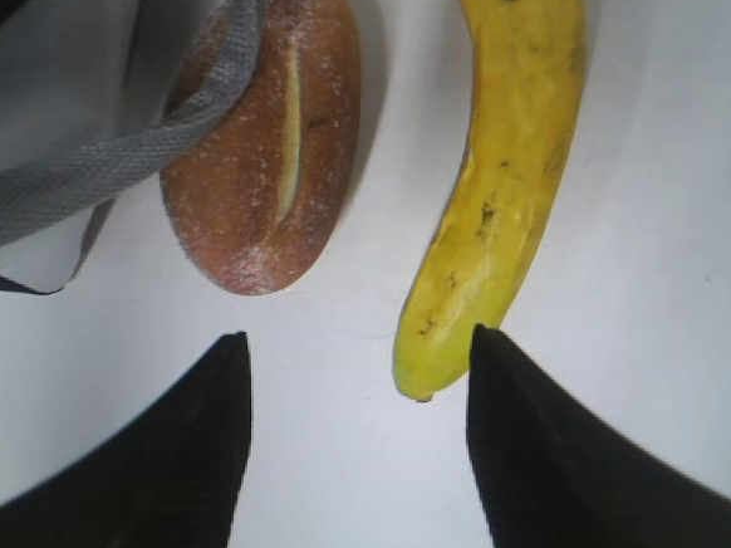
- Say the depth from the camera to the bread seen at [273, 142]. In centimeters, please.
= 21.1
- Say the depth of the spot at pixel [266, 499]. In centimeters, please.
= 31.9
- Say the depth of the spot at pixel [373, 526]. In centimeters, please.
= 30.5
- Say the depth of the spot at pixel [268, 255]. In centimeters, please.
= 23.6
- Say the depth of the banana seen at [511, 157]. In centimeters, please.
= 21.6
